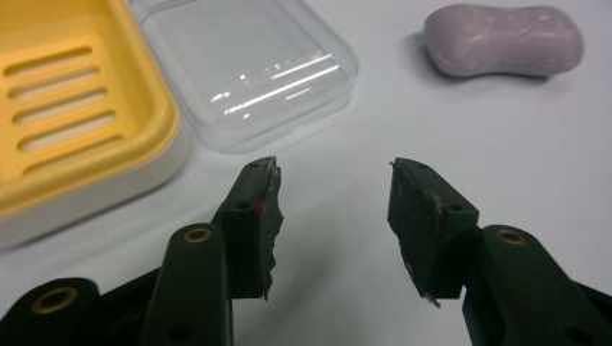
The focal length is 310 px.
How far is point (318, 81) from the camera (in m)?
0.19
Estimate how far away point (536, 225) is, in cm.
15.4
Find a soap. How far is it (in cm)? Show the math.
Position in the image: (504, 41)
Endpoints: (425, 40), (583, 40)
Apparent size = 583 - 425 = 158 px
Real size ≈ 9.4 cm
Depth = focal length * real size / apparent size = 310 * 9.4 / 158 = 18.4 cm
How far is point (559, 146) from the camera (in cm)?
18.0
